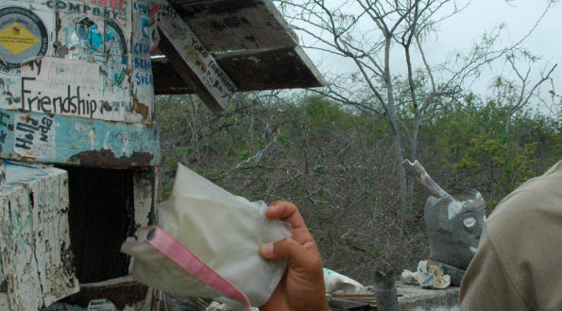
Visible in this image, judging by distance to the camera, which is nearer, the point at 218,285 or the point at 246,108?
the point at 218,285

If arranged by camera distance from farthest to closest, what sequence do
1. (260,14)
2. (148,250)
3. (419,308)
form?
1. (419,308)
2. (260,14)
3. (148,250)

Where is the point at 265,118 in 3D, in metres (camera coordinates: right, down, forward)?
(-0.17, -0.40, 8.36)

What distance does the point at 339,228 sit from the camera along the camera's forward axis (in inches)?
280

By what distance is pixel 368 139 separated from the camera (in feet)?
33.1

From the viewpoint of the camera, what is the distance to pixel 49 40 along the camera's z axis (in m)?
2.52

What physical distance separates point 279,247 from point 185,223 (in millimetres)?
200

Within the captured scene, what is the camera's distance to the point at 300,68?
11.9ft

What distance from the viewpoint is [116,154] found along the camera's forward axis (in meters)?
2.66

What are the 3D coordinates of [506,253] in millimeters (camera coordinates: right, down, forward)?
(450, 195, 1542)

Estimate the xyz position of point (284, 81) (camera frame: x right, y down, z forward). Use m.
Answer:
(0.02, -0.36, 3.75)

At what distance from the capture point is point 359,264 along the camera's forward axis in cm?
687

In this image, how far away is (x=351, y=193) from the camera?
759 centimetres

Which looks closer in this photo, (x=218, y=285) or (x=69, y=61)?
(x=218, y=285)

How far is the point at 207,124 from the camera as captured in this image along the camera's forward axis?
720cm

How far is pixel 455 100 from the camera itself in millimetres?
10326

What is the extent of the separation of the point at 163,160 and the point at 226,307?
9.45ft

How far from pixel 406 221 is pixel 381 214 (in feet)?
1.50

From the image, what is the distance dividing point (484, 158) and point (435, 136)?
4.20ft

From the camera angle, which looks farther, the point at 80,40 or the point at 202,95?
the point at 202,95

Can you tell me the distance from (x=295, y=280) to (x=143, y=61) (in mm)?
1502

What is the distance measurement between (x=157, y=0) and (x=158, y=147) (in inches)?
27.9

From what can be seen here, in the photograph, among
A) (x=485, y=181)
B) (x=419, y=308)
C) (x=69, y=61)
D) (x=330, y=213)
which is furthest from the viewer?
(x=485, y=181)
